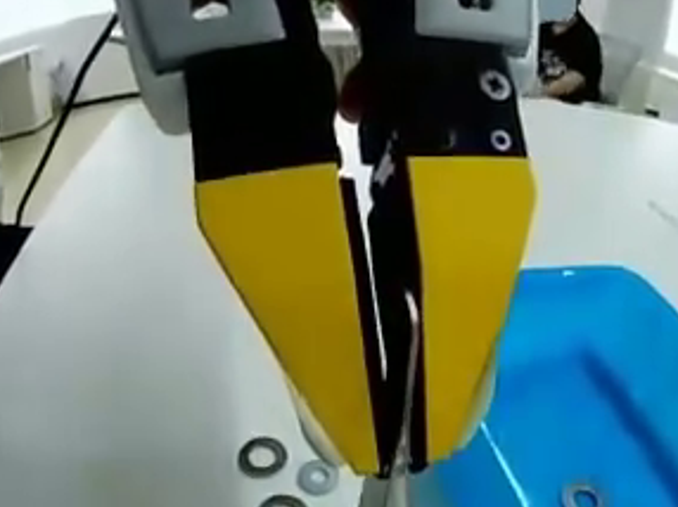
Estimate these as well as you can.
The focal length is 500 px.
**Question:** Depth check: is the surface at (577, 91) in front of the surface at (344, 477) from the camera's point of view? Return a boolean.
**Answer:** false

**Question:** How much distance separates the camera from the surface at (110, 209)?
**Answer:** In this image, the depth of the surface at (110, 209) is roughly 0.385 metres.

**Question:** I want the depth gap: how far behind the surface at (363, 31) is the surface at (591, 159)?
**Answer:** Compared with the surface at (363, 31), the surface at (591, 159) is farther from the lens by 0.463 metres.

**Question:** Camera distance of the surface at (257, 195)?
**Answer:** The depth of the surface at (257, 195) is 0.071 metres.

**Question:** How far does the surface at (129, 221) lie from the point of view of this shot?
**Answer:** From where the picture was taken, the surface at (129, 221) is about 0.365 metres away.

